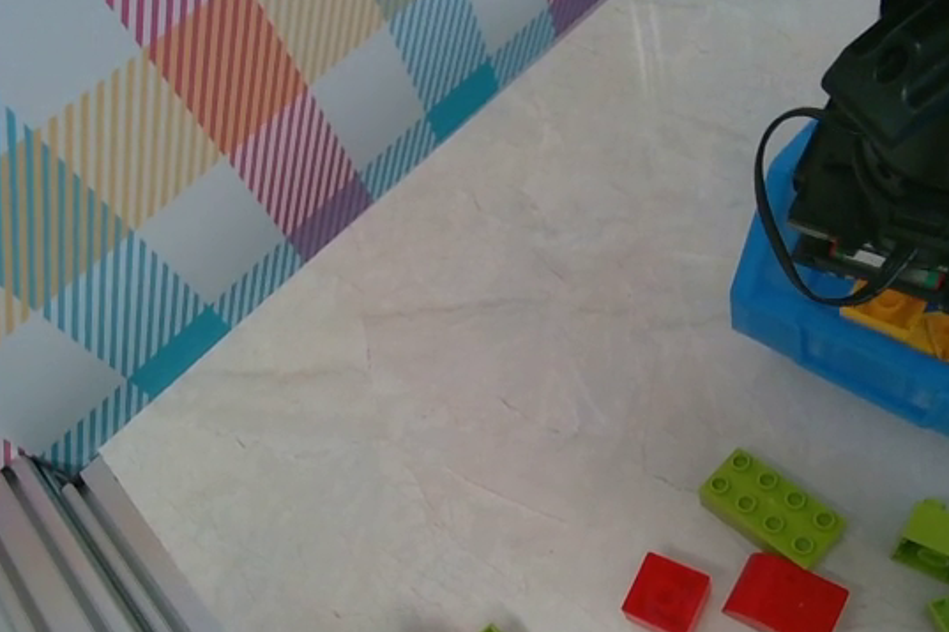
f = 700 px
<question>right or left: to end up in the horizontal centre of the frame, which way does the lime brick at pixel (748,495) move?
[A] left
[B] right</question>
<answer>[A] left</answer>
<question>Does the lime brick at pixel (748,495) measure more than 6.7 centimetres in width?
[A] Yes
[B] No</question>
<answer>[B] No</answer>
